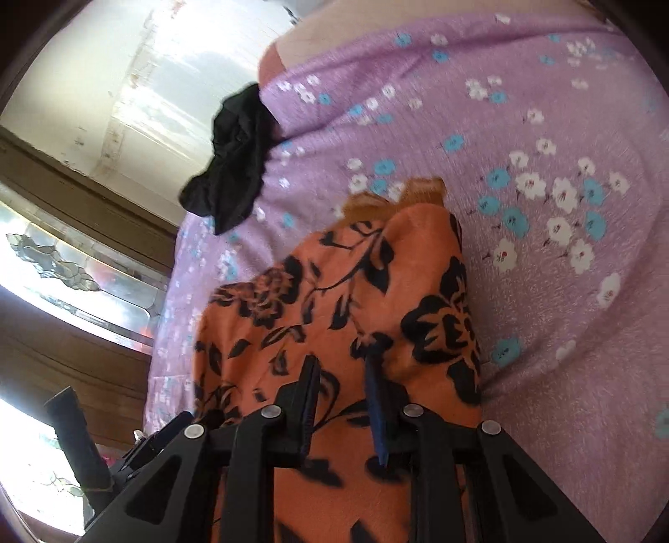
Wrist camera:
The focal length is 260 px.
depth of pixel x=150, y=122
679 millimeters
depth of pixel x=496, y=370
113 millimeters
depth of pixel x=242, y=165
423 millimeters
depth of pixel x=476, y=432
68 millimeters
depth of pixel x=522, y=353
108 millimeters
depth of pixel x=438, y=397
93 millimeters
